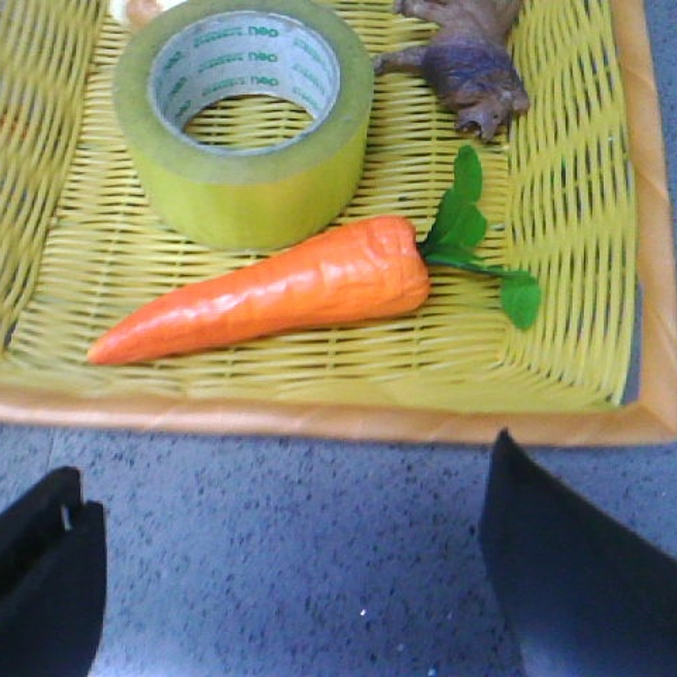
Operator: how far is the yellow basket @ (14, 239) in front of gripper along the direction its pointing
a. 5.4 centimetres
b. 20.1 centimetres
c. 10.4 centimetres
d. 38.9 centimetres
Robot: b.
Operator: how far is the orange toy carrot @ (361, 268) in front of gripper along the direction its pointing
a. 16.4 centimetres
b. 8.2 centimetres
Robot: a.
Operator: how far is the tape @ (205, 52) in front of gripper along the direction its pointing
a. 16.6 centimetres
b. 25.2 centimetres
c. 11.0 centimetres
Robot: b.
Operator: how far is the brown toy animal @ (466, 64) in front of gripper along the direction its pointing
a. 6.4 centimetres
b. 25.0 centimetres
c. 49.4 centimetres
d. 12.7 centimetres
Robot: b.
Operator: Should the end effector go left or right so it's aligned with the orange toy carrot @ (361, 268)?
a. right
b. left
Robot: a.
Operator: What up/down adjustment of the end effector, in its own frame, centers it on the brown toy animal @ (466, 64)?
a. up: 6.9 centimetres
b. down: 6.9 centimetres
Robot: a.
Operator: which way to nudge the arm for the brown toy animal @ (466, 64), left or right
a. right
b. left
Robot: a.
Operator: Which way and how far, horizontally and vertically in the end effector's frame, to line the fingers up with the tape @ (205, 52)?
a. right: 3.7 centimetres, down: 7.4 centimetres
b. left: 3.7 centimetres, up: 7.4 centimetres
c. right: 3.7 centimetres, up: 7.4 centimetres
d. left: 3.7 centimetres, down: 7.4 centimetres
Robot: b.
